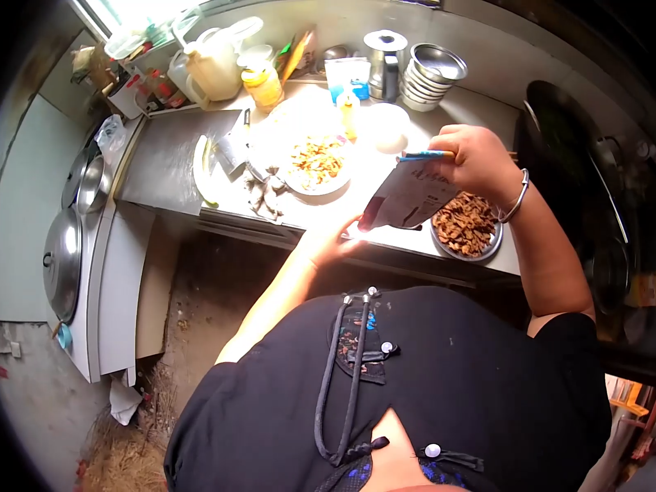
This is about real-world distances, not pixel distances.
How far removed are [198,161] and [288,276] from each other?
1.954ft

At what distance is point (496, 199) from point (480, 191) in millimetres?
20

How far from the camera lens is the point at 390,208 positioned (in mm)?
381

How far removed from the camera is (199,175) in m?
0.72

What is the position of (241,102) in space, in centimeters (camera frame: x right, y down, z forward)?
(-32.0, -50.7, 75.8)

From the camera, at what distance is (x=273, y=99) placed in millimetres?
686

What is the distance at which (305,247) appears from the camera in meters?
0.44

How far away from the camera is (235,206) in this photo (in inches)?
26.64

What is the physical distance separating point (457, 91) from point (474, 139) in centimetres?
73.7

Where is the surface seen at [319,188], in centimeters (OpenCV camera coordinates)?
(-2.2, -14.5, 63.2)

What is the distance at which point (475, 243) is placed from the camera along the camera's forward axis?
553 millimetres

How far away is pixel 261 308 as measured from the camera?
36.5 centimetres

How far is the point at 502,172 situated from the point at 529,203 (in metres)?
0.04

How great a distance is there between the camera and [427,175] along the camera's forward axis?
0.31m

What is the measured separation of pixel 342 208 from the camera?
2.134ft

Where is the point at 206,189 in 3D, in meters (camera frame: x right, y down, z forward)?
(-0.381, -0.176, 0.708)
